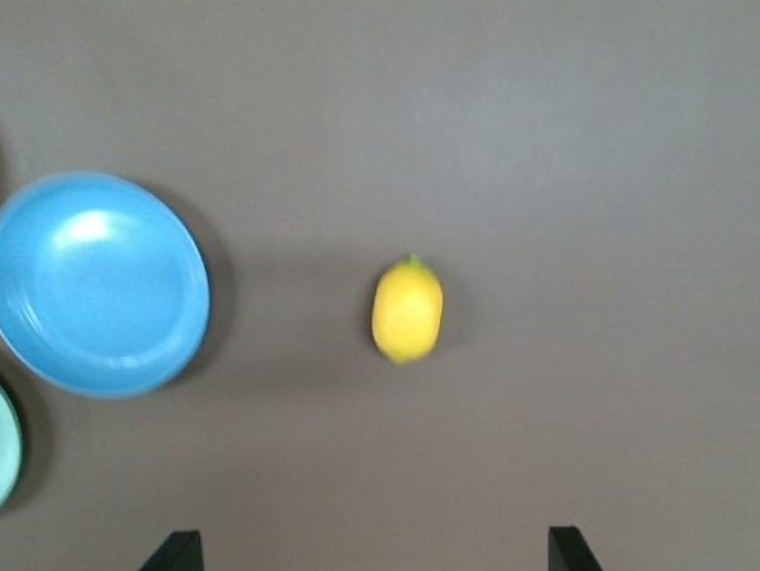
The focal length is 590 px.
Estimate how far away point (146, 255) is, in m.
0.525
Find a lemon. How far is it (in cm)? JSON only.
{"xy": [407, 309], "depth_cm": 49.1}
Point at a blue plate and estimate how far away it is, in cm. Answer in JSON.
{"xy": [94, 274], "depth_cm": 52.8}
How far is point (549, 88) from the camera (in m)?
0.510
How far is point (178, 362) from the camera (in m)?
0.532
